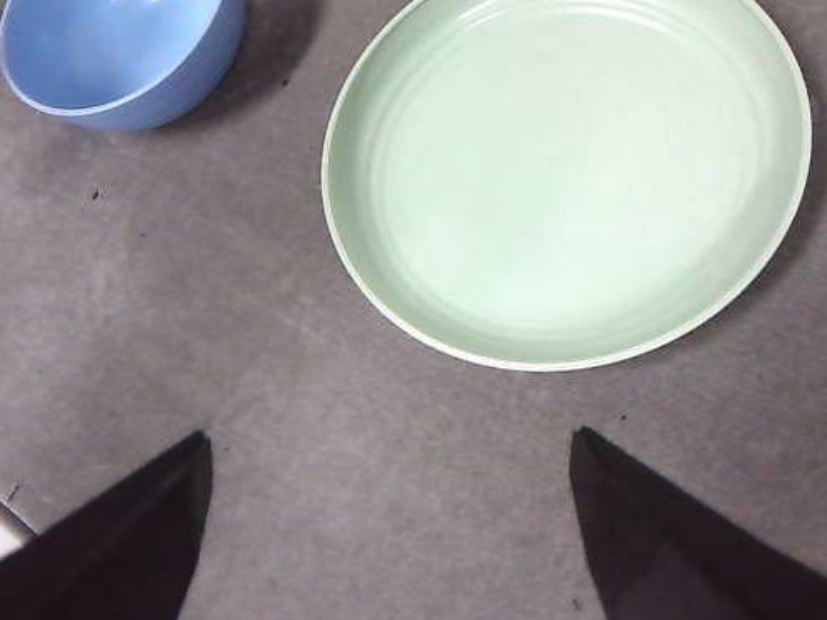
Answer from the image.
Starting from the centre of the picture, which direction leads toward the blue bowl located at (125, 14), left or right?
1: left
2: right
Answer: 1
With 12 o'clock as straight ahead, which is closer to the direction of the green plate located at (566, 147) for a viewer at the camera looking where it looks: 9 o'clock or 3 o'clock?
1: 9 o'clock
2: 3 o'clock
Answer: 2
